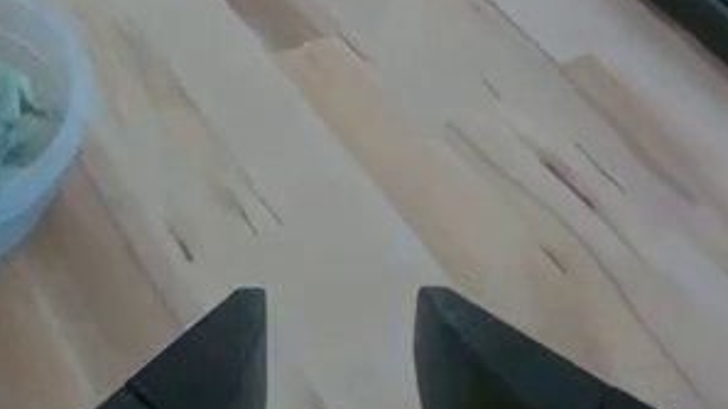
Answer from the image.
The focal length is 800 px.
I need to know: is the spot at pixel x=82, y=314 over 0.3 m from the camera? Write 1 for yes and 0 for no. 0
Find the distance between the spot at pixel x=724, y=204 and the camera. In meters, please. 0.367 m
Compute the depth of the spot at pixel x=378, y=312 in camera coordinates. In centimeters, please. 28.2 cm
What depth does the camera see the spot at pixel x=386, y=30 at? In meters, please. 0.376 m
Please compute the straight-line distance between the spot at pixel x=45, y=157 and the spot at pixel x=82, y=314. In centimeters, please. 5.8 cm
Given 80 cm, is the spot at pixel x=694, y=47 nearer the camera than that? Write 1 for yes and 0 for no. 1
